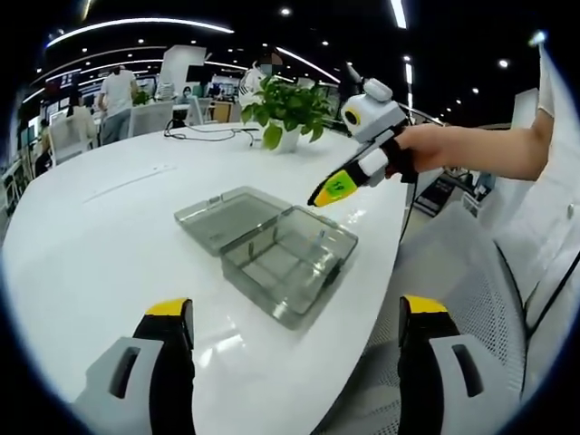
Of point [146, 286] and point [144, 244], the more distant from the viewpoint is point [144, 244].
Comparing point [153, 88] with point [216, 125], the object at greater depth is point [153, 88].
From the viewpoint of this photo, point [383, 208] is 0.498 meters away.
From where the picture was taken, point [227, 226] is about 0.268 meters away.
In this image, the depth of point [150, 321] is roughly 0.060 meters.
